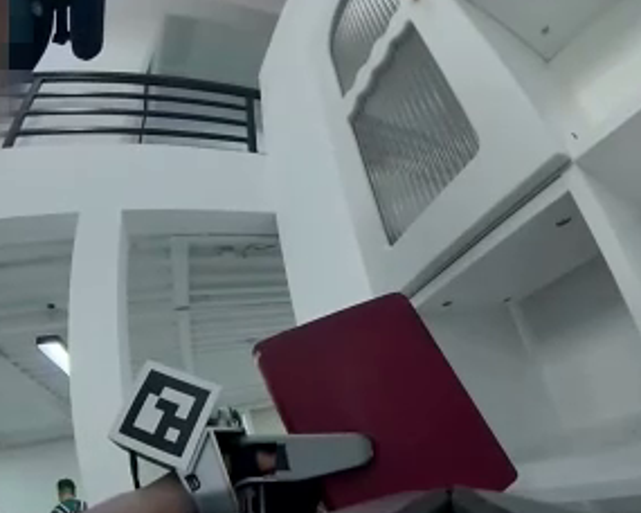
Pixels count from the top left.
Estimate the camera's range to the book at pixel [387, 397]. I'd say 262 millimeters.
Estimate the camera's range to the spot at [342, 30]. I'd say 602 millimeters.
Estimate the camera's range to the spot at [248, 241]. I'd say 2457 millimeters.
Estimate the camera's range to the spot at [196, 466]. I'd say 207 millimeters.
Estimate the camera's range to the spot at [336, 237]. I'd say 1161 millimeters.
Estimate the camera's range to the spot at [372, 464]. I'd say 235 millimeters.
